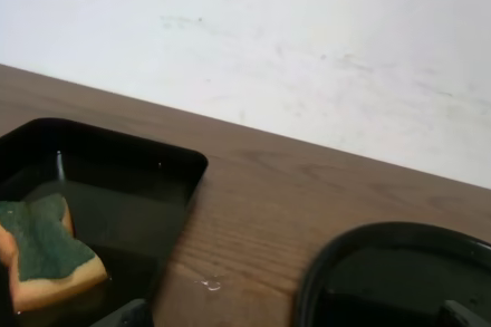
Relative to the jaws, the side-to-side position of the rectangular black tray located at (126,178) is 18.3 cm to the left.
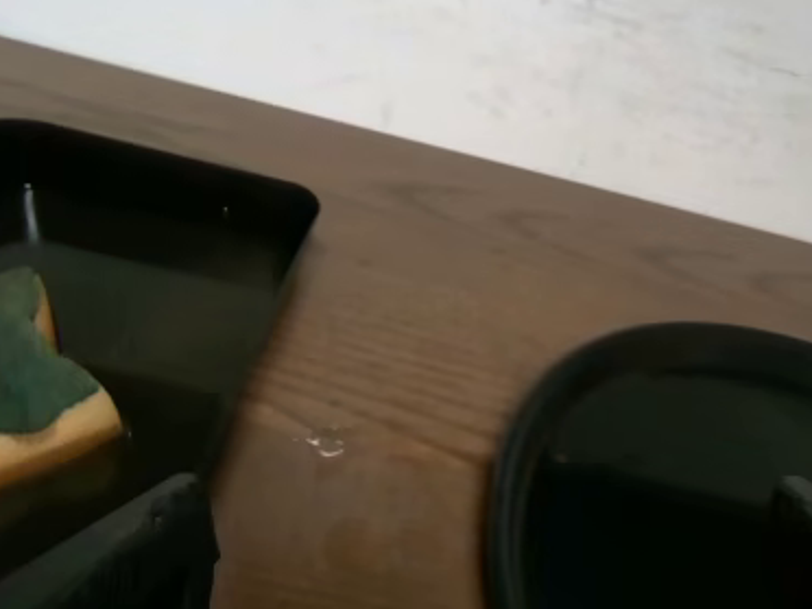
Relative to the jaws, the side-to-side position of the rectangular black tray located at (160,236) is 18.3 cm to the left.
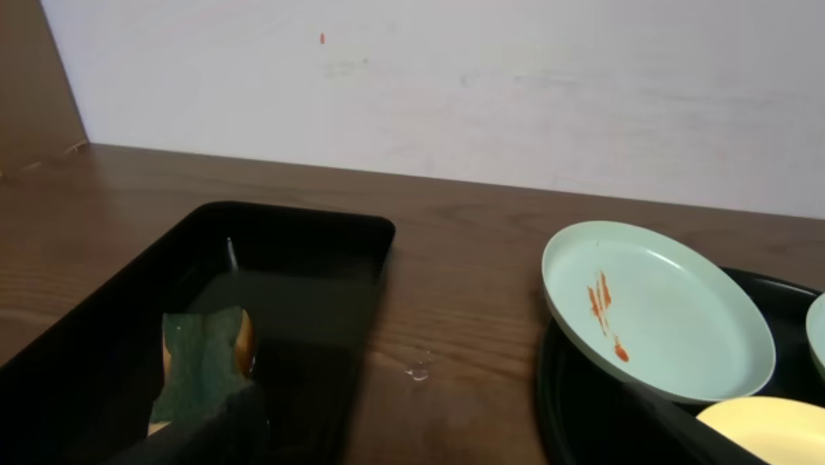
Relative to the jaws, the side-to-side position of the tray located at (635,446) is 3.9 cm to the right.
